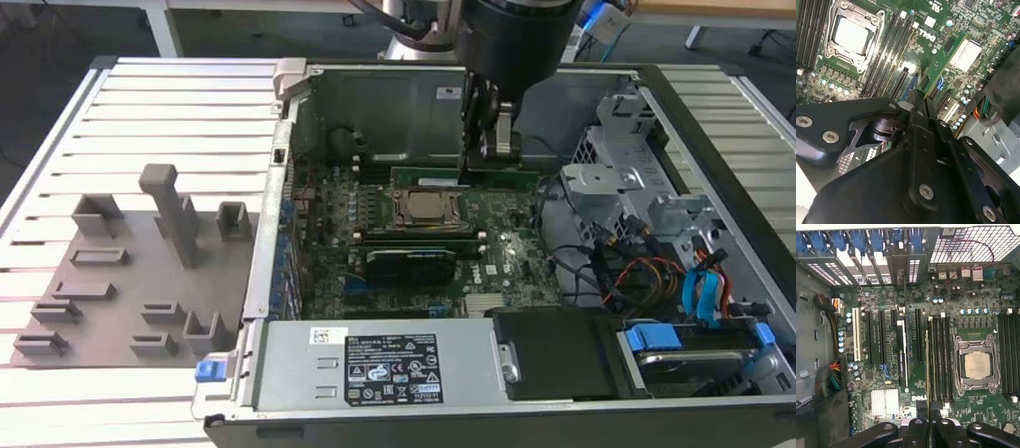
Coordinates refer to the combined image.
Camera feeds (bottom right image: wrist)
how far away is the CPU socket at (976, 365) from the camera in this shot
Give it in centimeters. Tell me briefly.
Looks like 30.7 centimeters.
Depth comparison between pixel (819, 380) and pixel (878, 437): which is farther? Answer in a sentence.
The farther one is pixel (819, 380).
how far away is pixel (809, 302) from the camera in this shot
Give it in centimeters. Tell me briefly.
Approximately 24.3 centimeters.
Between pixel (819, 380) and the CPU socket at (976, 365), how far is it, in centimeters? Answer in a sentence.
I'd say 24.0 centimeters.
